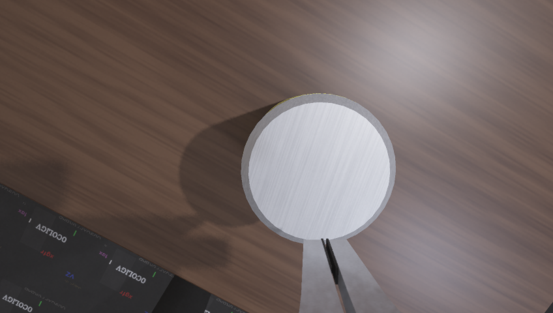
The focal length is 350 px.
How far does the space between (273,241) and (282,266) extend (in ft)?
0.075

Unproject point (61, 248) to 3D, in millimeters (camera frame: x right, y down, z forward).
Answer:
(-753, 321, 1213)

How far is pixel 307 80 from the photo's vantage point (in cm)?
26.2

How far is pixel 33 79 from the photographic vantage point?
265 mm

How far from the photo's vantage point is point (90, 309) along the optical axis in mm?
1250

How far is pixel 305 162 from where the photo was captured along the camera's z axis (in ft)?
0.528

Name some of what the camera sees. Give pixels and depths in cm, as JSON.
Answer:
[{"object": "can", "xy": [318, 168], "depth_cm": 16.1}]

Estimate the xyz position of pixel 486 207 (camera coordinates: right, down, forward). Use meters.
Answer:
(0.168, 0.040, 0.276)

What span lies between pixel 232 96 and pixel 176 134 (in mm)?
53

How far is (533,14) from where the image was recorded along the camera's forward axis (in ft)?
0.828

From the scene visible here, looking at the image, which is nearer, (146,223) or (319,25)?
(319,25)

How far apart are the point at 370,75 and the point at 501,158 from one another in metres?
0.122

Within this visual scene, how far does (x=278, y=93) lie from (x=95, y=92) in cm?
14.0

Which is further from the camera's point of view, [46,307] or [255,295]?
[46,307]

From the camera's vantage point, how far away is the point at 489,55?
257 mm

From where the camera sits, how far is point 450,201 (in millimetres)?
276

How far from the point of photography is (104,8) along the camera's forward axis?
256 mm

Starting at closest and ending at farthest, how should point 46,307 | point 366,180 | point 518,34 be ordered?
1. point 366,180
2. point 518,34
3. point 46,307
